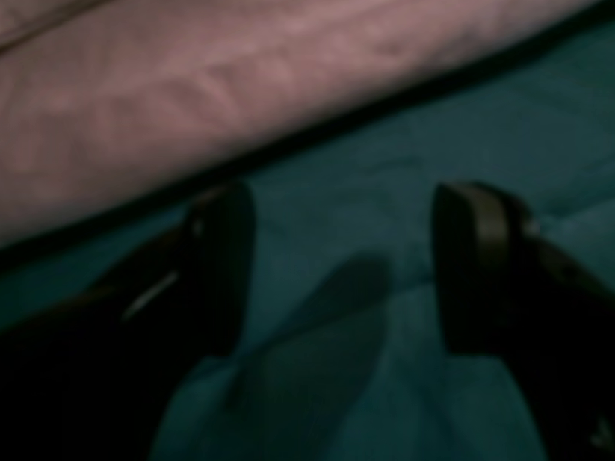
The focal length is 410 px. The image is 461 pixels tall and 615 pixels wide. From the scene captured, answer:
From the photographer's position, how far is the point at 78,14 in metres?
0.136

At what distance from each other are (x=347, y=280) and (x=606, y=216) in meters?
0.091

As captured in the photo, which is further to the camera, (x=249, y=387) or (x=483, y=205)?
(x=249, y=387)

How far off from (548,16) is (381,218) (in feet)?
0.283

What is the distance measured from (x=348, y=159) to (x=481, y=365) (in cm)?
8.3

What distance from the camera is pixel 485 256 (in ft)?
0.243

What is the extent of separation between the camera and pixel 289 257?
0.135 m

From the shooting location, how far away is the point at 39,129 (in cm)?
13.4

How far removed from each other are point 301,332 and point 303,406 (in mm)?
25

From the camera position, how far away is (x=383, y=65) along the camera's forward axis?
0.130 metres

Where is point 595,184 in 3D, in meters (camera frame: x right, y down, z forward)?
(0.098, -0.016, 0.128)

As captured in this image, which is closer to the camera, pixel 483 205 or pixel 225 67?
pixel 483 205

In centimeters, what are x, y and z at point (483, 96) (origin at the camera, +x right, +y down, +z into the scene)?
(5.8, -4.5, 13.0)

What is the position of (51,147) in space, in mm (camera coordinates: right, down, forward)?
(-76, -25, 132)

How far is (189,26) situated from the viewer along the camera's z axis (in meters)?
0.133

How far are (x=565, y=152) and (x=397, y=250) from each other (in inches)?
2.58

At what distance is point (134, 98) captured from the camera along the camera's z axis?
0.133 m

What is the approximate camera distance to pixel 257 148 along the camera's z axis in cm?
13.4

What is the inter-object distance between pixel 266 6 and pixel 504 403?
0.501ft

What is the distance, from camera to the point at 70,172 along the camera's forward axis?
13.1cm
